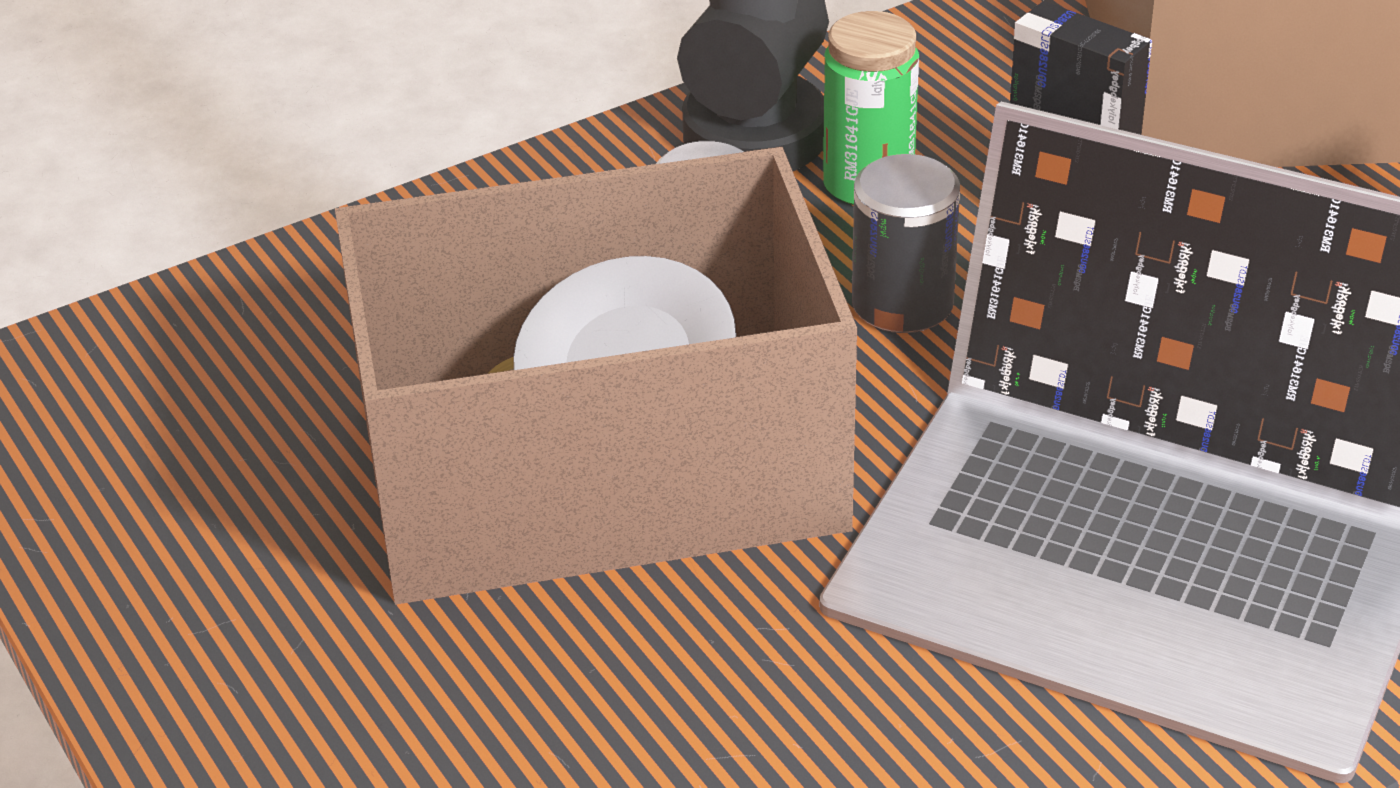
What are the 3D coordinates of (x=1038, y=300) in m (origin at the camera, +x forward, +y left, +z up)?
(1.630, -0.226, 0.062)

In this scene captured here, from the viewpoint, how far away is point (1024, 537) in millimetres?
1567

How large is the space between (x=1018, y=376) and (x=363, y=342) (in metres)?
0.454

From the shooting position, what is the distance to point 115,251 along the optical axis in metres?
2.892

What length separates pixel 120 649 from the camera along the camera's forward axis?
5.012 ft

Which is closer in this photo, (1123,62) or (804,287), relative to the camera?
(804,287)

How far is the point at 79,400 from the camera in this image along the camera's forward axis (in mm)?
1715

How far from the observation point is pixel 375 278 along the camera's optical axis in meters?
1.625

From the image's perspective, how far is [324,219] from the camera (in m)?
1.874

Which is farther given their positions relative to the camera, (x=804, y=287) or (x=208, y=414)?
(x=208, y=414)

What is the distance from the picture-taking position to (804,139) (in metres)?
1.891

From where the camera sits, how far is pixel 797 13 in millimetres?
1860

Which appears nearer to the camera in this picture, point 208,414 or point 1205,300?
point 1205,300

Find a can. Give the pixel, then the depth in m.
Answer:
(905, 242), 1.694 m

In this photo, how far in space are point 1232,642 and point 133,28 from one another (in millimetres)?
2186

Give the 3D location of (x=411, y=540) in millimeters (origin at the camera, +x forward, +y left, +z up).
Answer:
(1520, 180, -91)

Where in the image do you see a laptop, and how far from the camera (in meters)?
[1161,446], 1.627 meters

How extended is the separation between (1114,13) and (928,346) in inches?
15.32

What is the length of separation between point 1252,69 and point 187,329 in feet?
2.679
